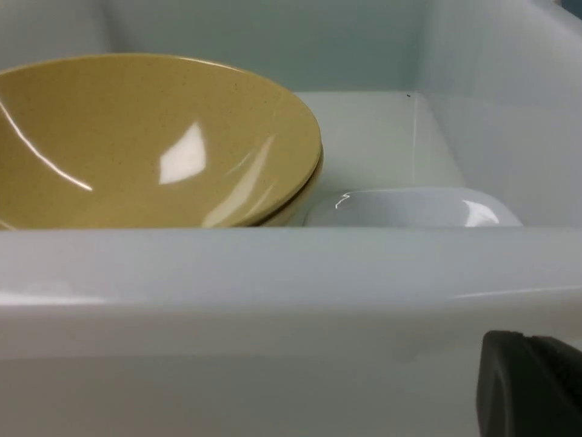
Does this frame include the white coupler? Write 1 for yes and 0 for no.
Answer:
0
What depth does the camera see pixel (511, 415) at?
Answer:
3.3 inches
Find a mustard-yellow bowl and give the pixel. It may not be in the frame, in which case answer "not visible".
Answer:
(111, 140)
